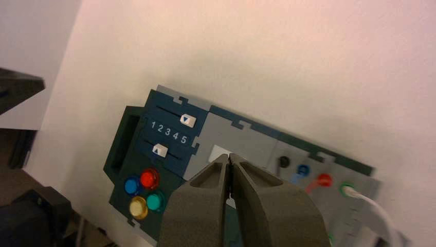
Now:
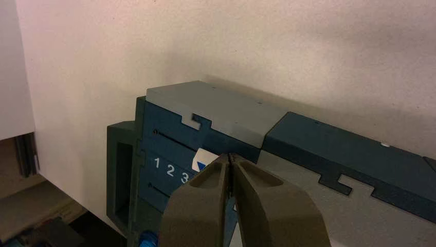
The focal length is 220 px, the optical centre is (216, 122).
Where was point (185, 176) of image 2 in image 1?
[168, 130]
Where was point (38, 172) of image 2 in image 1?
[23, 167]
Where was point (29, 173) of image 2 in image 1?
[16, 165]
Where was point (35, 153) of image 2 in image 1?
[29, 149]
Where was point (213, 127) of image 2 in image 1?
[188, 102]
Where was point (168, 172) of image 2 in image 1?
[158, 129]
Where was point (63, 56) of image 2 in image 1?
[92, 75]
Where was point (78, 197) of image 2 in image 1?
[58, 190]
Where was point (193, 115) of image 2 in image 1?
[180, 97]
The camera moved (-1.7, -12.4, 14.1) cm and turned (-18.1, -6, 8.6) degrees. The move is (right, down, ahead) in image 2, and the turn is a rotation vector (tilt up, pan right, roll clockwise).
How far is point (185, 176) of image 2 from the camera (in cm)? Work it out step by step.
Match in image 1: (168, 130)
Lens distortion: small
With the camera's turn undone = (168, 130) rotated by (18.1, 6, -8.6) degrees = (187, 65)
Disparity in y = 65 - 176 = -111 px
Pixels from centre = 65 - 122 = -57 px
Depth = (focal length * move down - pixels from centre * move ahead) / disparity = (220 * (-12.4) - (-57) * 14.1) / (-111) = (-2728 - (-803.7)) / (-111) = -1924.3 / (-111) = 17.3 cm
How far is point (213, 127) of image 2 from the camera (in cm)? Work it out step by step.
Match in image 1: (188, 102)
Lens distortion: small
With the camera's turn undone = (188, 102) rotated by (18.1, 6, -8.6) degrees = (202, 31)
Disparity in y = 31 - 127 = -96 px
Pixels from centre = 31 - 122 = -91 px
Depth = (focal length * move down - pixels from centre * move ahead) / disparity = (220 * (-12.4) - (-91) * 14.1) / (-96) = (-2728 - (-1283.1)) / (-96) = -1444.9 / (-96) = 15.1 cm
